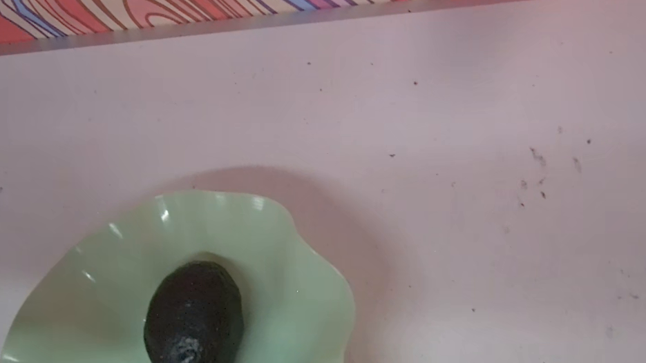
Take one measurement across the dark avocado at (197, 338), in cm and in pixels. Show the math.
Actual size ≈ 5.8 cm
Opposite edges: (145, 323), (237, 351)
Size in the image = √((237 − 145)² + (351 − 323)²) = 96 px
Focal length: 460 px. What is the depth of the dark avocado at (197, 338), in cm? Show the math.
Depth = focal length × actual size / size in the image = 460 × 5.8 / 96 = 27.8 cm
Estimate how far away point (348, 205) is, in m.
0.358
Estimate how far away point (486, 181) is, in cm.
34.5
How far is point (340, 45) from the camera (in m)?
0.425
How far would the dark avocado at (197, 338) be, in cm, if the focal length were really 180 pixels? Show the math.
Depth = focal length × actual size / size in the image = 180 × 5.8 / 96 = 10.9 cm
